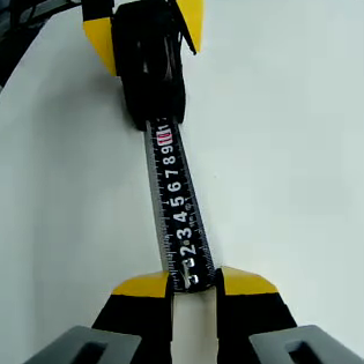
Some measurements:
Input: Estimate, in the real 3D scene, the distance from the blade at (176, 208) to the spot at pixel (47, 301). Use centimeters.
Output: 10cm
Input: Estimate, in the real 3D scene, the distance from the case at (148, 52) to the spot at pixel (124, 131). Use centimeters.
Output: 7cm
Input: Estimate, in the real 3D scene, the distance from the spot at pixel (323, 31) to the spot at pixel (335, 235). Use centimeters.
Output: 31cm
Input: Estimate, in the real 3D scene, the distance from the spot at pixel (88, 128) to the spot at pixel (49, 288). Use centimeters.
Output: 13cm
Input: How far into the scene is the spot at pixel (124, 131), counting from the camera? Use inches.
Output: 7in
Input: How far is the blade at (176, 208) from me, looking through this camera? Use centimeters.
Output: 14cm
